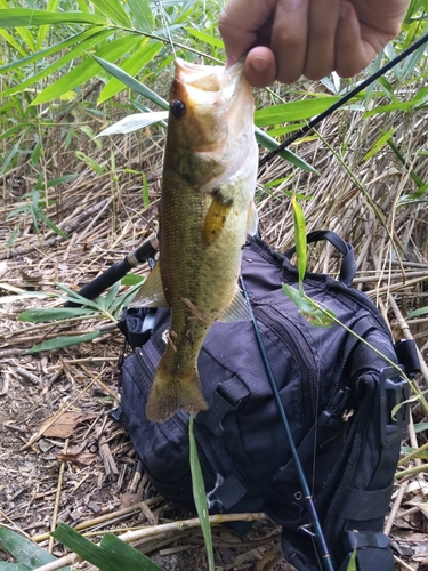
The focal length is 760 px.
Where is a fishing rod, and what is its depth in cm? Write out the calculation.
Location: (118, 270)
Endpoints: (64, 306), (158, 241)
Apparent size = √((158 − 64)² + (306 − 241)²) = 114 px
Physical size ≈ 16.3 cm
Distance from the camera = focal length × physical size / apparent size = 760 × 16.3 / 114 = 108.7 cm
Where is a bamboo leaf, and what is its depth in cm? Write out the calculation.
Location: (86, 70)
Endpoints: (31, 104), (136, 35)
Apparent size = √((136 − 31)² + (104 − 35)²) = 126 px
Physical size ≈ 15.3 cm
Distance from the camera = focal length × physical size / apparent size = 760 × 15.3 / 126 = 92.3 cm
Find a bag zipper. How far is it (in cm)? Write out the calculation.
Location: (293, 346)
Endpoints: (266, 305), (316, 411)
Apparent size = √((316 − 266)² + (411 − 305)²) = 117 px
Physical size ≈ 12.2 cm
Distance from the camera = focal length × physical size / apparent size = 760 × 12.2 / 117 = 79.2 cm
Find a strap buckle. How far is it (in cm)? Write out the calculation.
Location: (392, 401)
Endpoints: (392, 367), (393, 443)
Apparent size = √((393 − 392)² + (443 − 367)²) = 76 px
Physical size ≈ 7.1 cm
Distance from the camera = focal length × physical size / apparent size = 760 × 7.1 / 76 = 71.0 cm
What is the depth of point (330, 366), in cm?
77.1
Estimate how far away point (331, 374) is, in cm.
76.9
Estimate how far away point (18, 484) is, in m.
0.890
